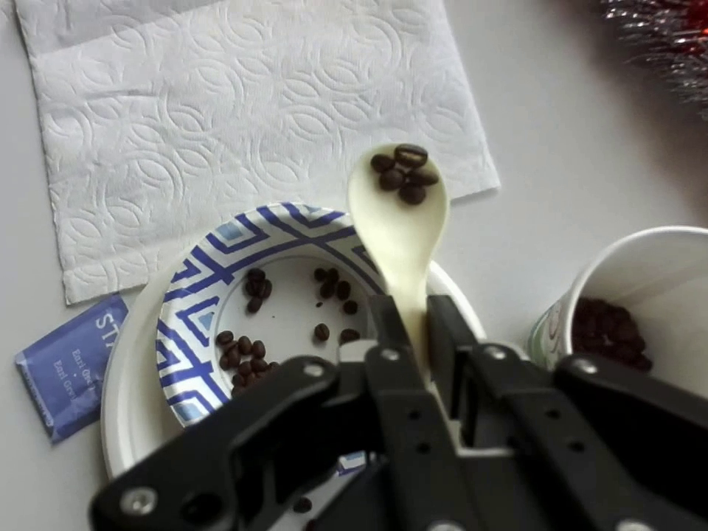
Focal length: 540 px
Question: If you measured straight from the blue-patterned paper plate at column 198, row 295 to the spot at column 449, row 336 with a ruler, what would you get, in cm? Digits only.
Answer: 19

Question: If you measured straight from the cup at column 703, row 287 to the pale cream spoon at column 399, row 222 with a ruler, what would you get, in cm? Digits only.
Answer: 15

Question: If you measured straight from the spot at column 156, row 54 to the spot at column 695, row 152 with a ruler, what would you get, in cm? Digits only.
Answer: 34

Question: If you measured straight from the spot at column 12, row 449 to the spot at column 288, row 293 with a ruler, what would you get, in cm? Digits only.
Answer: 19

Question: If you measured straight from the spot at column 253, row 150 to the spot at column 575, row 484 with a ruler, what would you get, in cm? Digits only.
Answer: 30

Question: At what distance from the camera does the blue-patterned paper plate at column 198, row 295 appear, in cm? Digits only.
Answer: 30

